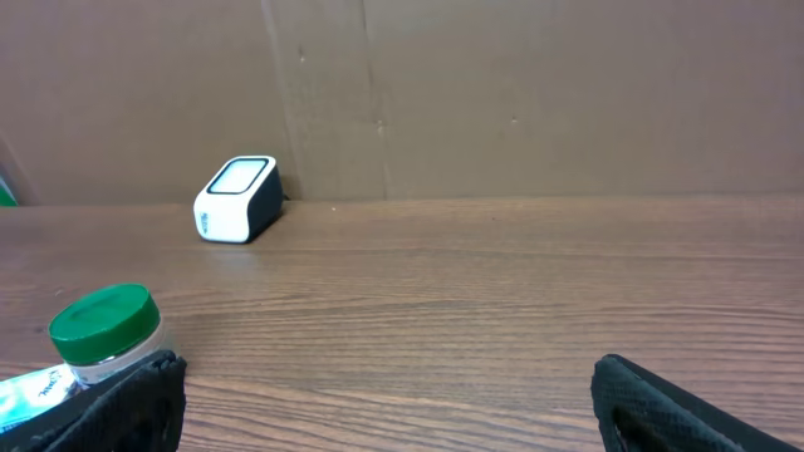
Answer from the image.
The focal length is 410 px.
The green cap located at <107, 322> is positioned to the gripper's left.
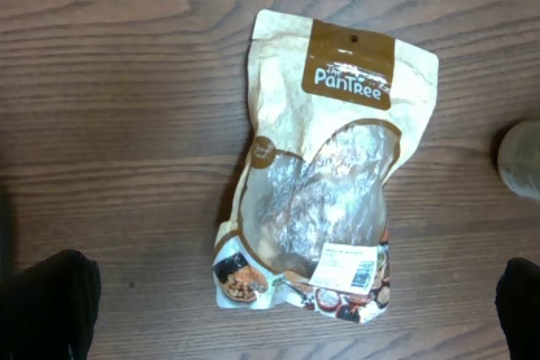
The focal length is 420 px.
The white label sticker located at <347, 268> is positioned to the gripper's right.
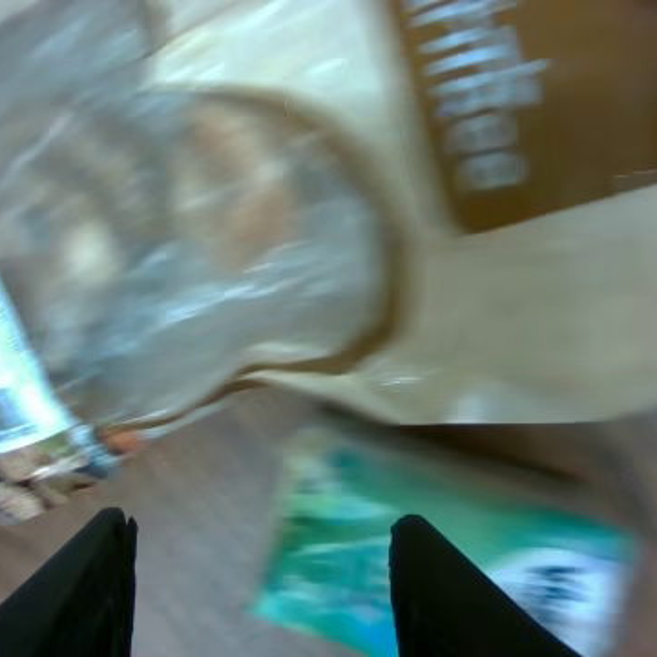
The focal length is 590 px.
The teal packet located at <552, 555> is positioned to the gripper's right.
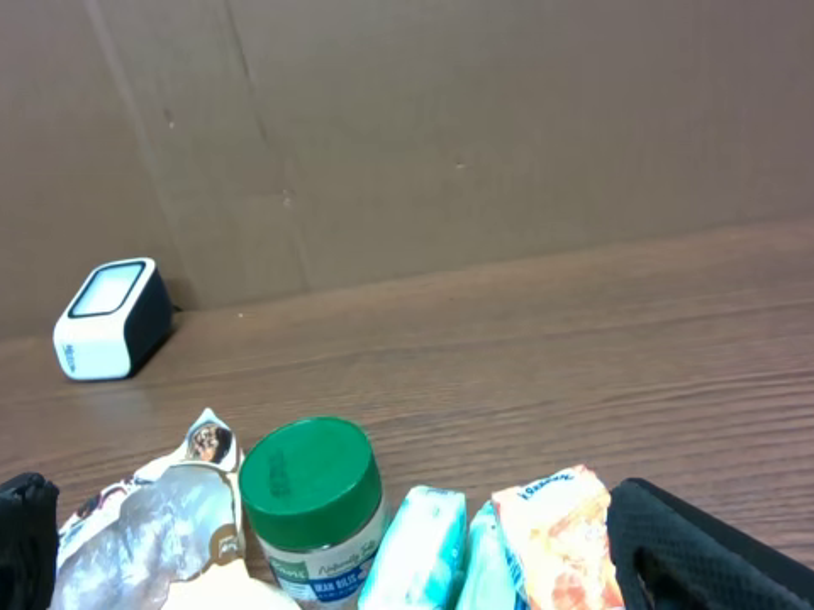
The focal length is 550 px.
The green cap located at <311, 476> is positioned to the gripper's left.
